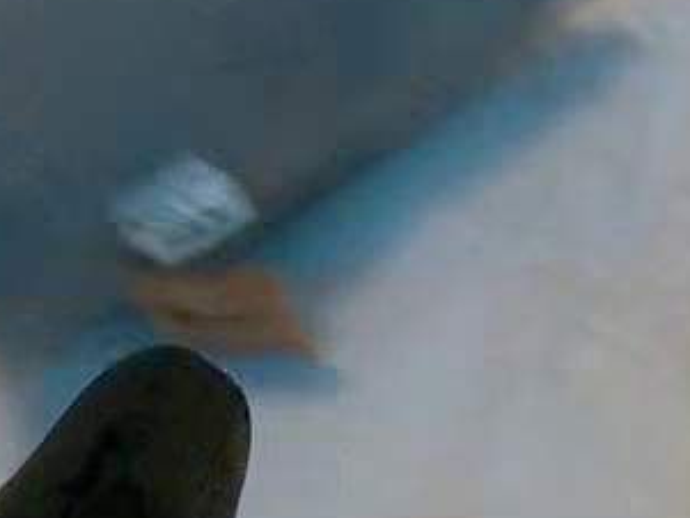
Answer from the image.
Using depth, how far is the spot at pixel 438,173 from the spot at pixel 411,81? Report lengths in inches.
1.8 in

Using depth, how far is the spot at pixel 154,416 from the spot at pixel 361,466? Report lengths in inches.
7.0 in

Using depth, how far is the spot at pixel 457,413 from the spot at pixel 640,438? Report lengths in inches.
2.0 in

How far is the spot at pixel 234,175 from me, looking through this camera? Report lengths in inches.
10.2 in

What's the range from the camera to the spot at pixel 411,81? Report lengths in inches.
11.7 in

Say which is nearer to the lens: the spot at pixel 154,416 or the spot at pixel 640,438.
the spot at pixel 154,416

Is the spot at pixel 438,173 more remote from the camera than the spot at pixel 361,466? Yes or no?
yes

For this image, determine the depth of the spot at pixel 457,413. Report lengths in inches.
10.3 in

